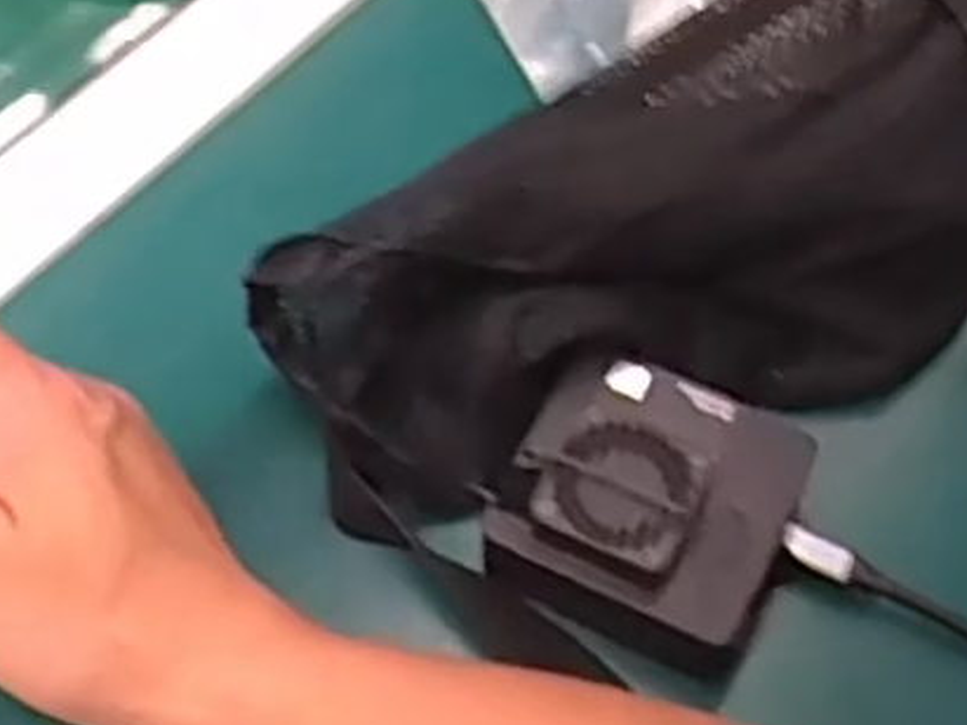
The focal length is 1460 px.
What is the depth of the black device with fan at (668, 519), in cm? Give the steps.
Endpoints: (515, 453), (776, 565)
Physical size ≈ 8.1 cm
Size in the image = √((776 − 515)² + (565 − 453)²) = 284 px
Distance from the camera = focal length × physical size ÷ size in the image = 1460 × 8.1 ÷ 284 = 41.6 cm
